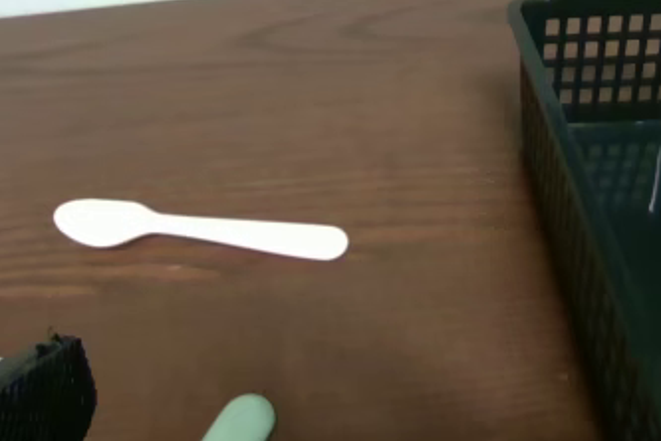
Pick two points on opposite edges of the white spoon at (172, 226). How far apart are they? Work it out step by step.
Actual span: about 16.6 cm
Edge pixels: (54, 220), (345, 237)
Span in pixels = sqrt((345 - 54)^2 + (237 - 220)^2) = 291 px
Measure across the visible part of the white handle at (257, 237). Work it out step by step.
Actual span: about 10.6 cm
Edge pixels: (153, 229), (345, 244)
Span in pixels = sqrt((345 - 153)^2 + (244 - 229)^2) = 193 px
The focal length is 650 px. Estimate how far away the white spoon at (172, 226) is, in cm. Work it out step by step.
Depth = focal length * actual span / span in pixels = 650 * 16.6 / 291 = 37.1 cm
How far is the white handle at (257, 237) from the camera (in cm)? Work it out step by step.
Depth = focal length * actual span / span in pixels = 650 * 10.6 / 193 = 35.7 cm
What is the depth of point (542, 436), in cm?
24.9
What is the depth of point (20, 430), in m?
0.08
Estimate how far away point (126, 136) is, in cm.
42.4
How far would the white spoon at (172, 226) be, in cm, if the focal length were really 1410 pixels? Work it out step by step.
Depth = focal length * actual span / span in pixels = 1410 * 16.6 / 291 = 80.4 cm
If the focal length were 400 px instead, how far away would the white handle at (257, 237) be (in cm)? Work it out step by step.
Depth = focal length * actual span / span in pixels = 400 * 10.6 / 193 = 22.0 cm
